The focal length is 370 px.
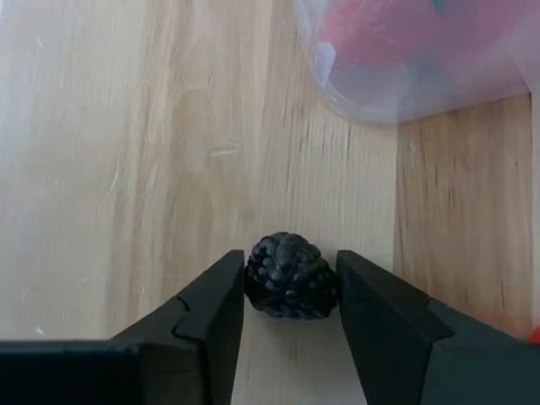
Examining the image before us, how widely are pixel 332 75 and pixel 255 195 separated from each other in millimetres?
44

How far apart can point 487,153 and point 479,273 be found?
38 millimetres

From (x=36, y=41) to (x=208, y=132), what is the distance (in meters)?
0.064

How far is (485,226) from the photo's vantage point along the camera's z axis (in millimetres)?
112

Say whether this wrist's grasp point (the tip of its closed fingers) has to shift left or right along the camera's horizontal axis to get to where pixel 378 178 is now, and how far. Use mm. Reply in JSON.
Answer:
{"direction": "right", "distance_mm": 25}

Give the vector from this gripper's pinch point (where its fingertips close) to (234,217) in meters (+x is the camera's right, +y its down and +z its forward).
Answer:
(-0.019, -0.016, 0.002)

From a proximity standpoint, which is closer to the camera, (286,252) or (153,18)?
(286,252)

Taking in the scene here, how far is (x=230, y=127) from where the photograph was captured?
0.115 metres

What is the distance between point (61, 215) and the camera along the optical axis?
11.0cm

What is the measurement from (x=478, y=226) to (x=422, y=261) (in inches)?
0.82

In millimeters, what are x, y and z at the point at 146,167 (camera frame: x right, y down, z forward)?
(-38, -11, 113)

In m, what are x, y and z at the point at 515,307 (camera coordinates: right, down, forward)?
(0.074, 0.032, 0.109)

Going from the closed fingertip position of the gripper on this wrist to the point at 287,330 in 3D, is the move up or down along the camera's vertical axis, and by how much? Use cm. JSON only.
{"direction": "down", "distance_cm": 1.8}

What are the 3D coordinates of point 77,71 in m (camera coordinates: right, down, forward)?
(-0.062, -0.042, 0.116)

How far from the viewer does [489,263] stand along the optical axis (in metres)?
0.111

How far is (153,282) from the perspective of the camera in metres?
0.109

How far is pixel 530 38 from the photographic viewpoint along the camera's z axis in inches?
4.64

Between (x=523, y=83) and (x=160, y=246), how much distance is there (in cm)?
12.6

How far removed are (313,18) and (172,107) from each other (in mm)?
54

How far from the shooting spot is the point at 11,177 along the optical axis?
11.1cm

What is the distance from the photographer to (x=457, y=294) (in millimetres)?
110

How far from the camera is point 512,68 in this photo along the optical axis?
0.383 feet

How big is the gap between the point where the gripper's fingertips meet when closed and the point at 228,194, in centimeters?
3.1
